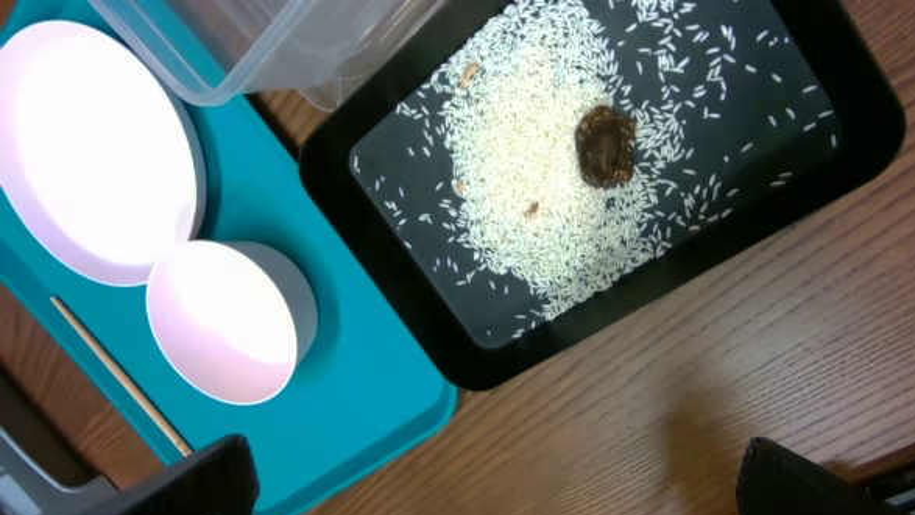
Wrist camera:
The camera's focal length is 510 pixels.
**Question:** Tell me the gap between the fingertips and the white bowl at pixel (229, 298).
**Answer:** ~35.1 cm

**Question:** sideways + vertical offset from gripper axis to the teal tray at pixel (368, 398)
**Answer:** 10.0 cm left; 17.7 cm down

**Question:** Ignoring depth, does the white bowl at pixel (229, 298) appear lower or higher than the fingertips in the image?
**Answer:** higher

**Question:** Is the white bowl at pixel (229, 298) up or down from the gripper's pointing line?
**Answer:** down

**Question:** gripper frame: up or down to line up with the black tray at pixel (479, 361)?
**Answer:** down

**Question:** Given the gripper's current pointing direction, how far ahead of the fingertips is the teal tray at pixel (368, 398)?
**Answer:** ~24.7 cm

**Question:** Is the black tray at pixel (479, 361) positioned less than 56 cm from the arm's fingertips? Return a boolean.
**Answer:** true

